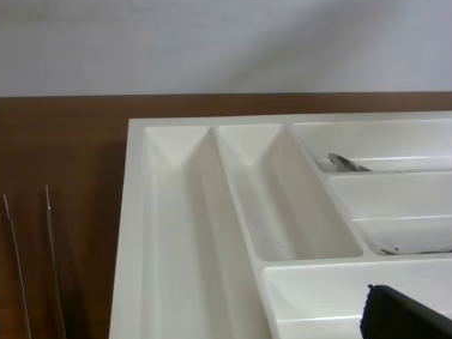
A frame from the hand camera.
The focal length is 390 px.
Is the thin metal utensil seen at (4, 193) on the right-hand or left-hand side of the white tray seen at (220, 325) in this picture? left
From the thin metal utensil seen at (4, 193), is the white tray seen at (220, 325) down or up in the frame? down
